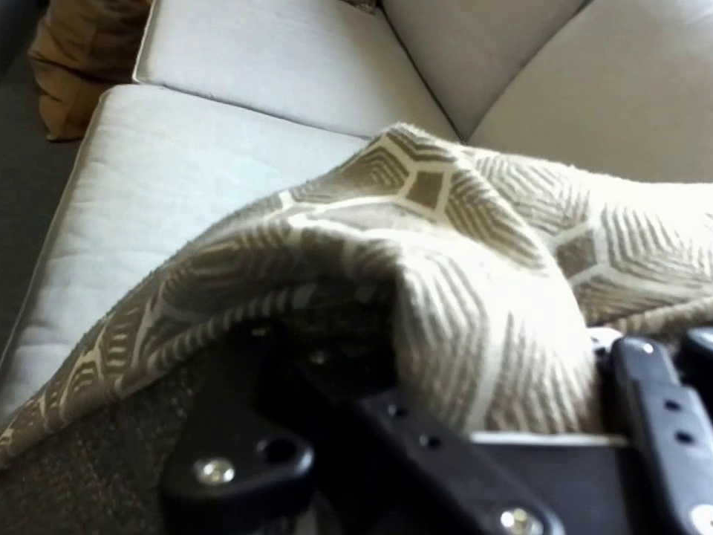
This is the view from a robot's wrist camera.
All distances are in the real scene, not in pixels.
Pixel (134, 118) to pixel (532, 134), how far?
About 60.6 cm.
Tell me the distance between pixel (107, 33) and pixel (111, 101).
Roughly 47.4 cm in a straight line.
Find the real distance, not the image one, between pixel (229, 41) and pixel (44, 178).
53.4 cm or so.
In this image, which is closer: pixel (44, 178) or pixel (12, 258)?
It looks like pixel (12, 258) is nearer.
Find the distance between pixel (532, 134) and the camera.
86.7 cm, roughly.
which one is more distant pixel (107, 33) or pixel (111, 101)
Pixel (107, 33), I'd say.
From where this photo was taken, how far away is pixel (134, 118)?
Looks like 79.1 cm.
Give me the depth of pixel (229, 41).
Its depth is about 108.8 cm.
